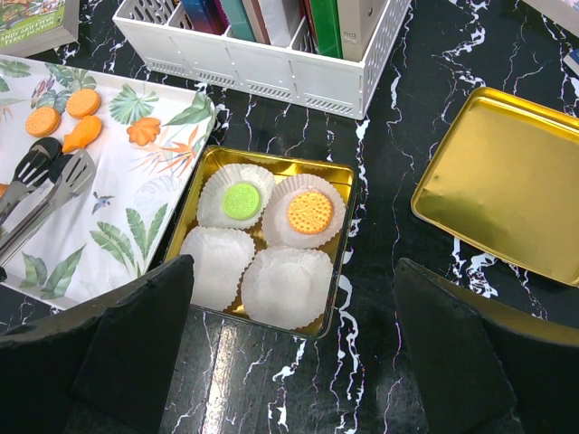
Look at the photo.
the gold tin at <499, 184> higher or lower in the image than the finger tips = Higher
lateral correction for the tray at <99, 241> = Left
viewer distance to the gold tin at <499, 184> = 371mm
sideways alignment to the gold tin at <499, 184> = Right 221mm
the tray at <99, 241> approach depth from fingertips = 175mm
